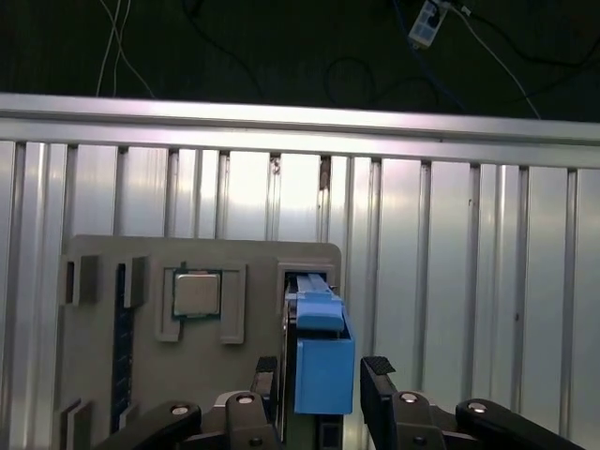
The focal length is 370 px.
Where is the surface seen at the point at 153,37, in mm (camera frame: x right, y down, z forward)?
(-442, -586, 1129)

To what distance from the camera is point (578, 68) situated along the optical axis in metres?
1.166

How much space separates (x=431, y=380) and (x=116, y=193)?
29.0 centimetres

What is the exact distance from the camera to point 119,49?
1.130 meters

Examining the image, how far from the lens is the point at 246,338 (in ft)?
0.918

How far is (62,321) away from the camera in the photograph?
0.288m

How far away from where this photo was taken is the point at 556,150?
29.7 cm

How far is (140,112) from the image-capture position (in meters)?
0.291

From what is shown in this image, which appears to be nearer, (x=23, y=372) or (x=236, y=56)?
(x=23, y=372)

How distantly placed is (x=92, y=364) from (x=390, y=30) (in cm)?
120.3

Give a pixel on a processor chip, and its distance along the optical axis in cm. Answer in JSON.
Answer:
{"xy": [198, 293], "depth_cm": 27.3}

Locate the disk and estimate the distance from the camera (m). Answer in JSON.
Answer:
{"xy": [323, 348], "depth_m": 0.131}

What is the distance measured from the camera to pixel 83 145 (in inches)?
11.48

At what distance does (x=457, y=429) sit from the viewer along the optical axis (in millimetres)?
108

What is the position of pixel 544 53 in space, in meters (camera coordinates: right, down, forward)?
(0.778, -0.554, 1.162)

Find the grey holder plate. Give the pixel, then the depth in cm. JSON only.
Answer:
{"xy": [254, 258], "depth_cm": 28.2}

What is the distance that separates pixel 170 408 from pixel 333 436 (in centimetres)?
6.4

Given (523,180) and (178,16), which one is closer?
(523,180)

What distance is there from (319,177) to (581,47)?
4.437 ft

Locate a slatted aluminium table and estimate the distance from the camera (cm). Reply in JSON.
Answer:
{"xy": [469, 282], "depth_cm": 29.6}
